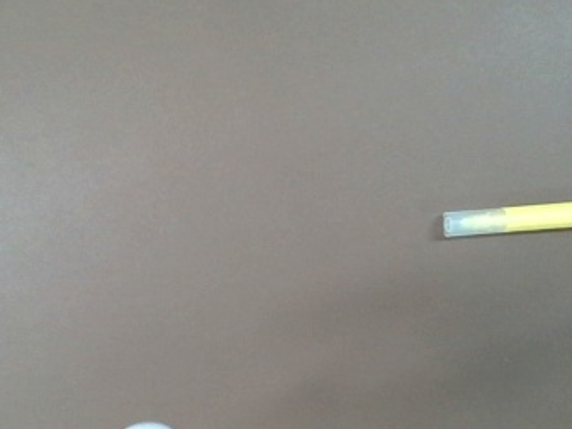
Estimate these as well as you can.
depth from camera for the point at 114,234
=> 16.0 inches, roughly.
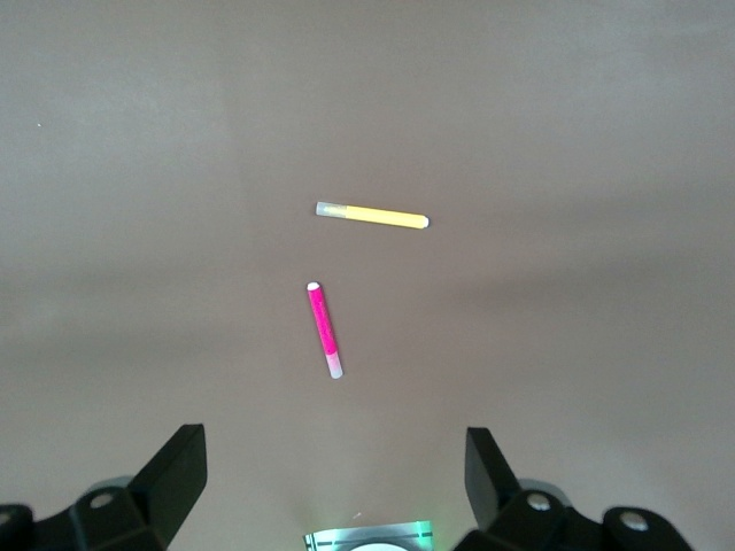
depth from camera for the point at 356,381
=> 23.6 inches, roughly.
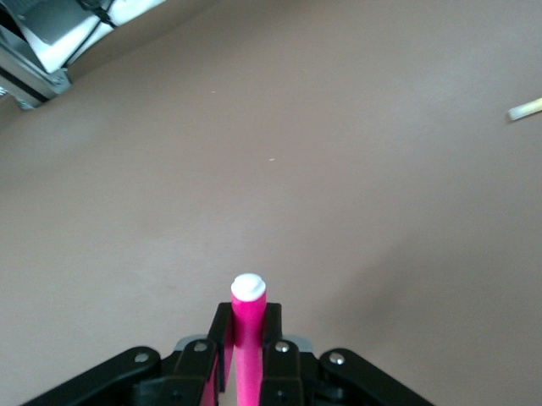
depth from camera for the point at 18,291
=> 16.8 inches, roughly.
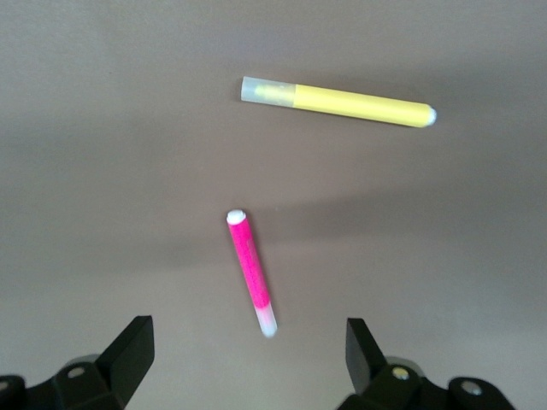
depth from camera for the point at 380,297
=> 12.0 inches, roughly.
